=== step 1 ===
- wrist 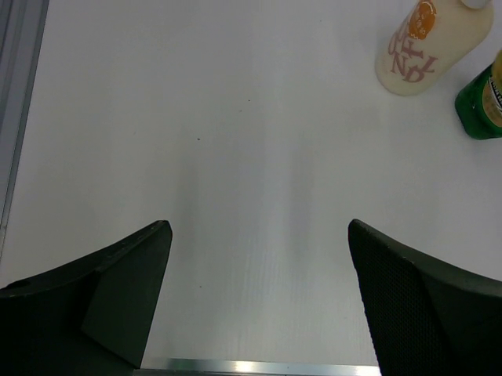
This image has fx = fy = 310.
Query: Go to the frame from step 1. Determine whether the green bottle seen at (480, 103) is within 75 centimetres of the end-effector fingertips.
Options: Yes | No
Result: Yes
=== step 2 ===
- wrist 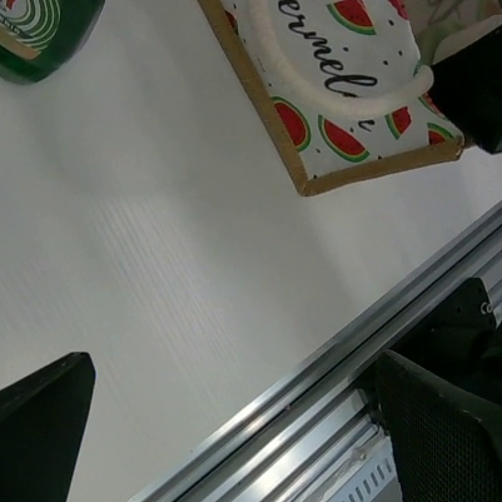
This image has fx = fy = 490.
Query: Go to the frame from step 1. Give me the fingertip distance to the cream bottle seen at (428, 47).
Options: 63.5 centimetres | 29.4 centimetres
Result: 29.4 centimetres
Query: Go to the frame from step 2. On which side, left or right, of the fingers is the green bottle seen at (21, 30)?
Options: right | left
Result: left
